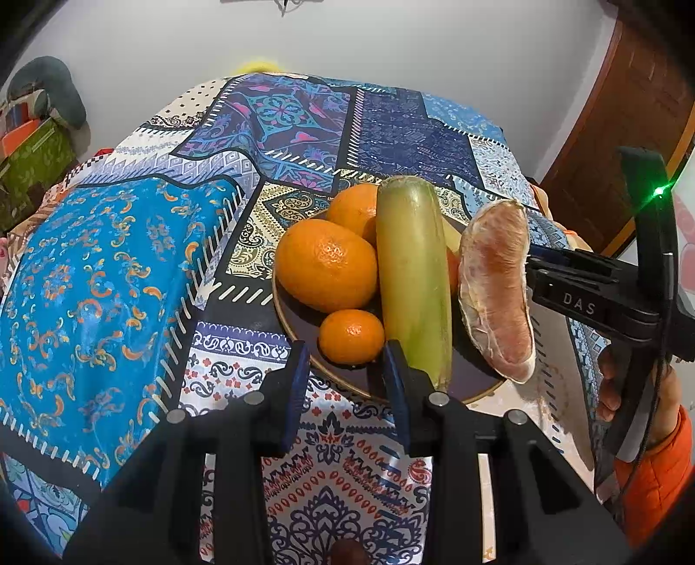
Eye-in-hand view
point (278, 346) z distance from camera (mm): 152
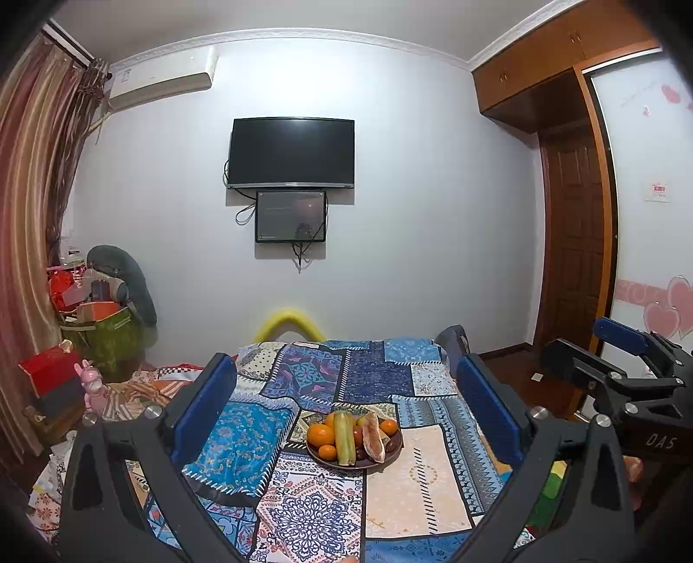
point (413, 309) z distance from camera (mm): 1729
